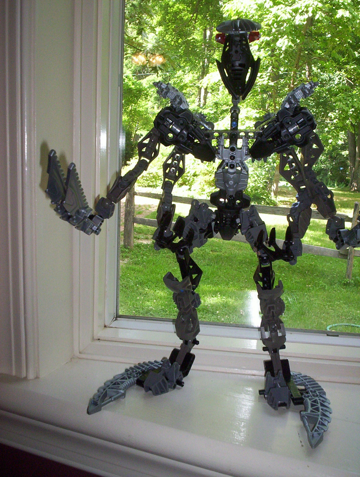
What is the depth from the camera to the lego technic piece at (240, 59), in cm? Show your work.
Opposite edges: (238, 19), (236, 99)
Real span parallel to the image plane ~ 7.5 cm
Span in pixels = sqrt((238 - 236)**2 + (99 - 19)**2) = 80 px
Focal length ~ 520 px
Depth = focal length * real span / span in pixels = 520 * 7.5 / 80 = 48.8 cm
